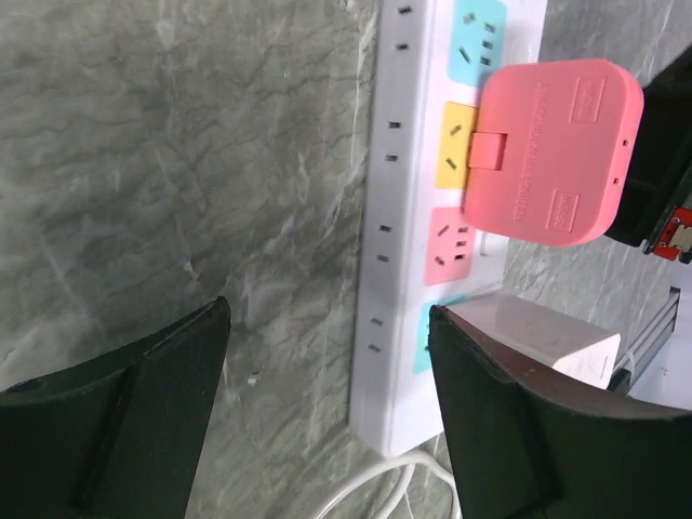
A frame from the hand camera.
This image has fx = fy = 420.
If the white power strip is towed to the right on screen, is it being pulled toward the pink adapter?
yes
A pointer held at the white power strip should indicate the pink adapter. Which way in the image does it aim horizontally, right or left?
right
